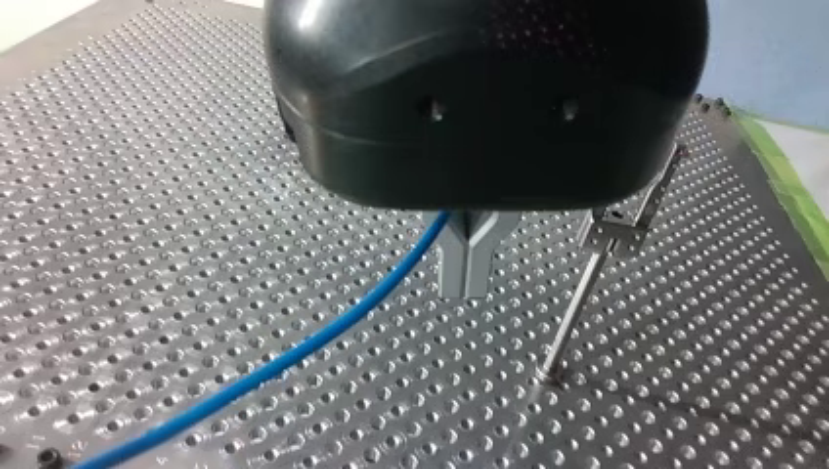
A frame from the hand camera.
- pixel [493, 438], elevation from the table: 0.000 meters
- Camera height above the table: 0.278 meters
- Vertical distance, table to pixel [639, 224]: 0.123 meters
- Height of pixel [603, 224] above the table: 0.122 meters
